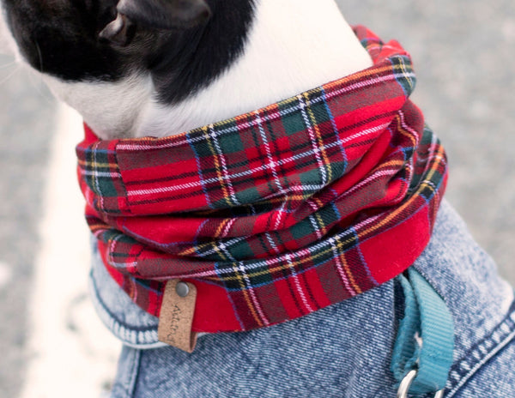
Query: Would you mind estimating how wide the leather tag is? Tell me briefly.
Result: In reality, the leather tag is 0.6 in wide.
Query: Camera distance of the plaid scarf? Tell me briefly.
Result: Seen from the camera, the plaid scarf lies at a depth of 15.7 in.
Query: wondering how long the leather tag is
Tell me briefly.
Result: Measured along its longest side, the leather tag is about 1.3 in.
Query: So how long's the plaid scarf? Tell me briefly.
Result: The overall length of the plaid scarf works out to 6.4 in.
